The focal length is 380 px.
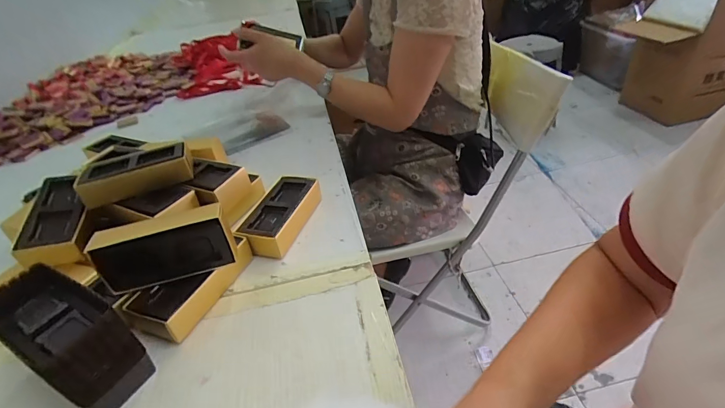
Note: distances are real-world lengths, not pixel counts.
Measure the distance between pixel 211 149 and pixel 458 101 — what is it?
47.1 cm

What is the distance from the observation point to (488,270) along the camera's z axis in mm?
1293

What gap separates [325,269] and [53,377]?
228 mm

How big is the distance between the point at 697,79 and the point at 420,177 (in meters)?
1.816

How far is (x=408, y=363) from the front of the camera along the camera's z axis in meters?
1.064

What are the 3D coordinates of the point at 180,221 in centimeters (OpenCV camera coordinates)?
(-16.6, 1.6, 35.2)

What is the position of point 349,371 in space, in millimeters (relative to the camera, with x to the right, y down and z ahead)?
(-10, 136, 313)

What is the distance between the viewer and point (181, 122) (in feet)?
2.526

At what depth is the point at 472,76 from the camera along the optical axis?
75.2cm

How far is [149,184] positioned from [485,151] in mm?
648

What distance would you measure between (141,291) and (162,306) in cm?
2.5

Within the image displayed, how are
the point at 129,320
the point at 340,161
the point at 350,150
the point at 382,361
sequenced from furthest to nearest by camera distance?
the point at 350,150 > the point at 340,161 > the point at 129,320 > the point at 382,361

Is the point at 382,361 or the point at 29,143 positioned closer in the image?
the point at 382,361

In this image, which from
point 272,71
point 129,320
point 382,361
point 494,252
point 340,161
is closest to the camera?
point 382,361

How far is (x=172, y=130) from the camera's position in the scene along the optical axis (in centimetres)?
75.1

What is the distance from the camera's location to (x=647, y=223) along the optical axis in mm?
279

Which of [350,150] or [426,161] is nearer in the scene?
[426,161]

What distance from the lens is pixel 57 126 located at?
31.16 inches

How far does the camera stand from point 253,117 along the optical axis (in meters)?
0.712

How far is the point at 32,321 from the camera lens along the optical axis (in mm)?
307

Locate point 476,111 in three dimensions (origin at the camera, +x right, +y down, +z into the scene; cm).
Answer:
(24.1, -19.4, 79.6)

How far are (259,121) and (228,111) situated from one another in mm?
116

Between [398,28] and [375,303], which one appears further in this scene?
[398,28]
